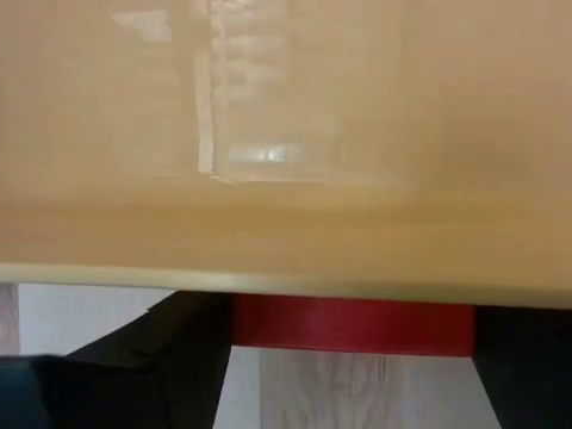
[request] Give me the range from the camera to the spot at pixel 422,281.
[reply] 1.9 inches.
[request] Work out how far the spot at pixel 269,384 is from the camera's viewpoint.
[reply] 5.0 inches.
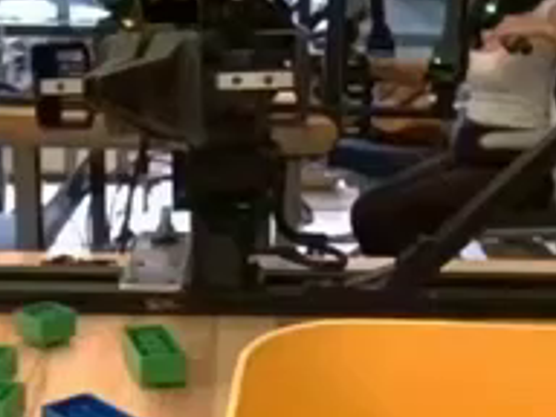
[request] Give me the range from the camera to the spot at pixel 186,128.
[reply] 21.8 inches.
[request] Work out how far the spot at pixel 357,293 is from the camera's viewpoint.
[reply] 24.8 inches.
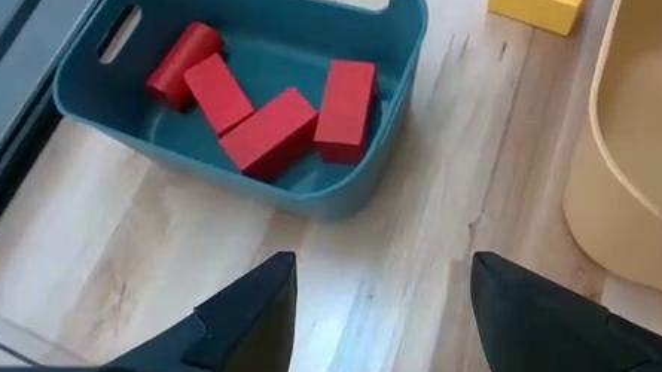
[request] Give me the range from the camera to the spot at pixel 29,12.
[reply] 65.5 inches.
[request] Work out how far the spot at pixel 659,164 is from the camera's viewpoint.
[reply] 11.1 inches.
